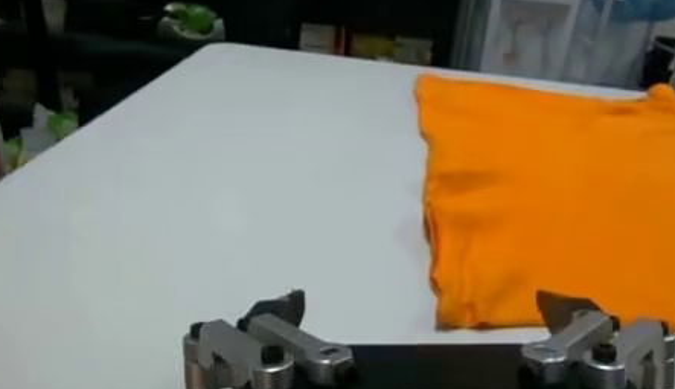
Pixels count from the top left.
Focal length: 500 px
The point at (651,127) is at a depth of 52.3 cm.
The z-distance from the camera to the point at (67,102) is 205.1 cm.
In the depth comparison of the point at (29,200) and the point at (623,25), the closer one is the point at (29,200).
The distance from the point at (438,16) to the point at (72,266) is 183.9 cm.
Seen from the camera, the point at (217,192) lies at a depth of 36.7 cm.
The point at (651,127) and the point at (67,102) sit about 208.3 cm from each other.
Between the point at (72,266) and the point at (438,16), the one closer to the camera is the point at (72,266).
